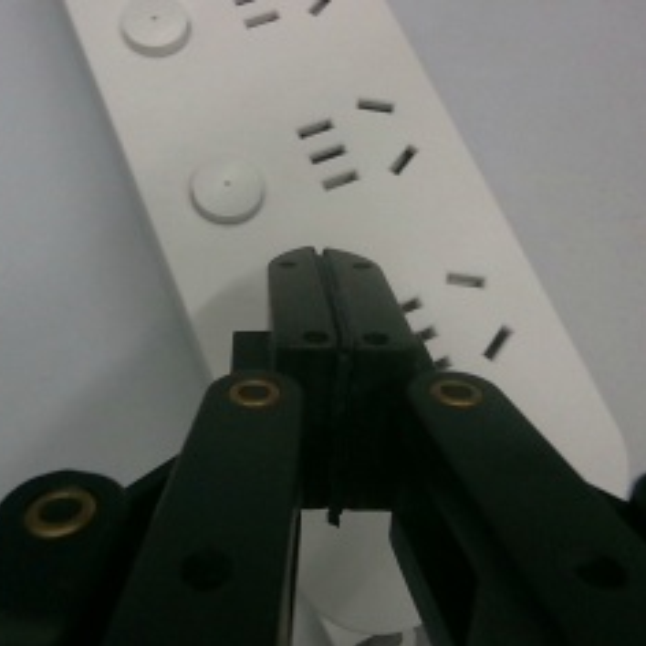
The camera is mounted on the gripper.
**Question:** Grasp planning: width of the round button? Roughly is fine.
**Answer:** Approx. 15 millimeters.

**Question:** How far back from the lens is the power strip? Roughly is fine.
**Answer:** Approx. 122 millimeters.

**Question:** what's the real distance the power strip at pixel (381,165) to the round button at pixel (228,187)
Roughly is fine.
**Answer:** Approx. 32 millimeters.

